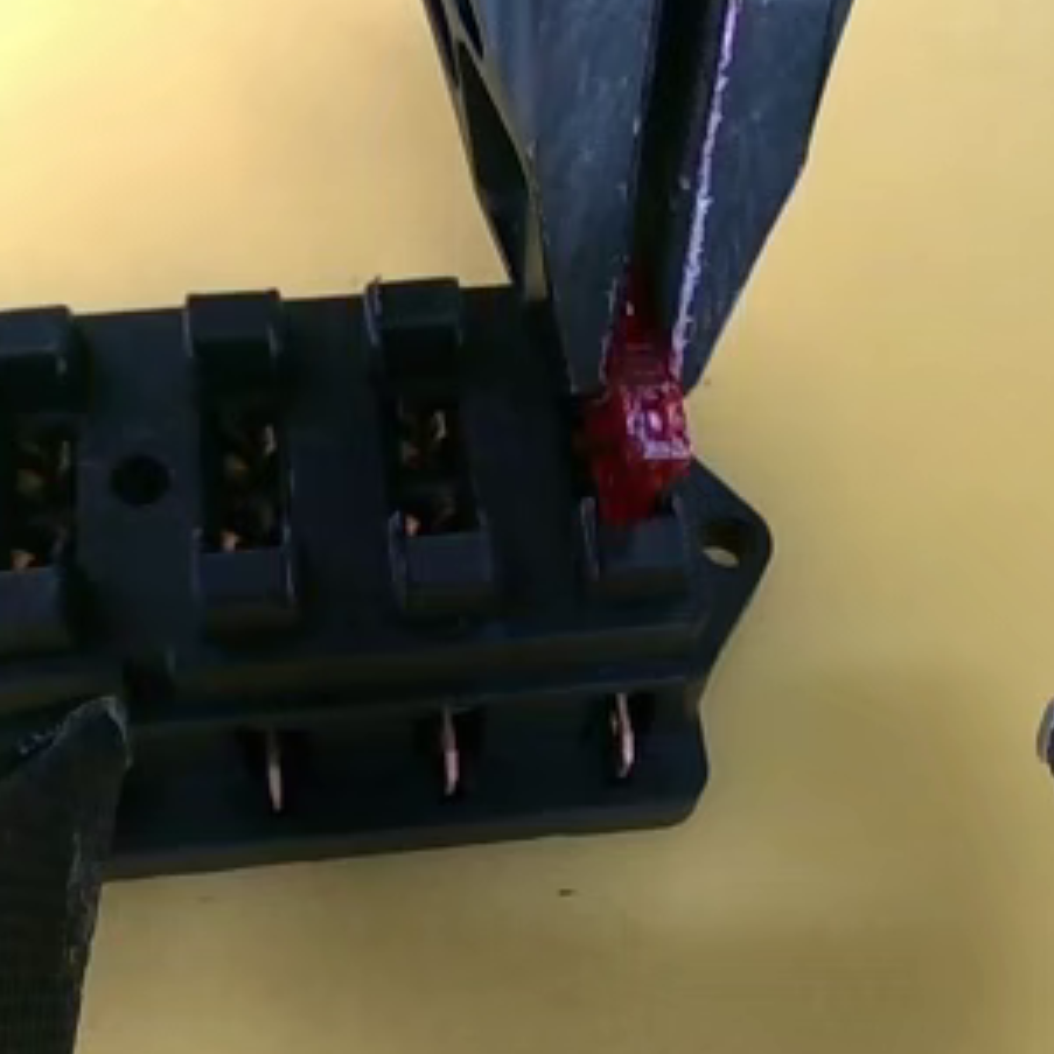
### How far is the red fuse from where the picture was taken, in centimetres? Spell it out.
ten centimetres

